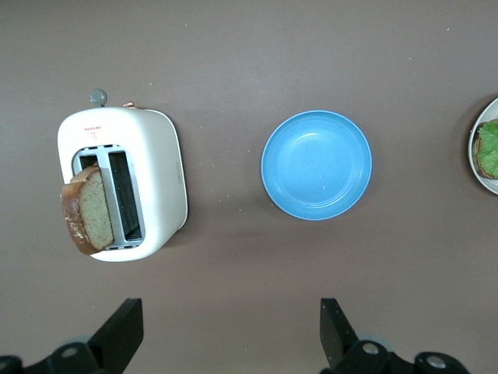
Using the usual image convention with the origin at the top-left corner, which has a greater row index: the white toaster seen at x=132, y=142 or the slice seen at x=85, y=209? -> the slice
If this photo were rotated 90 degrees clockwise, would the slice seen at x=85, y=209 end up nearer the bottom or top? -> top
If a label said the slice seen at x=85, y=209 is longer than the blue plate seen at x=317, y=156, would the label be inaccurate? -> yes
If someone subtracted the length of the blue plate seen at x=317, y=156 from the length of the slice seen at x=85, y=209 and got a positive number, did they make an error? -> yes
